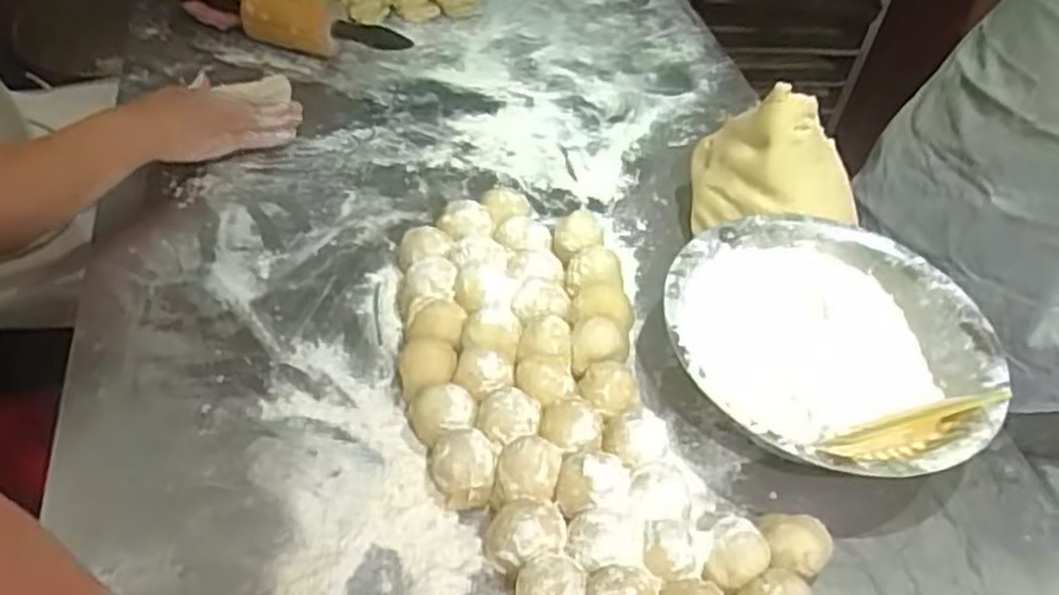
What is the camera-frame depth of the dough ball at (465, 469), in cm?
61.8
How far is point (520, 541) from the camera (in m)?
0.56
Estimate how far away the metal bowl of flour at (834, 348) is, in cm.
71.0
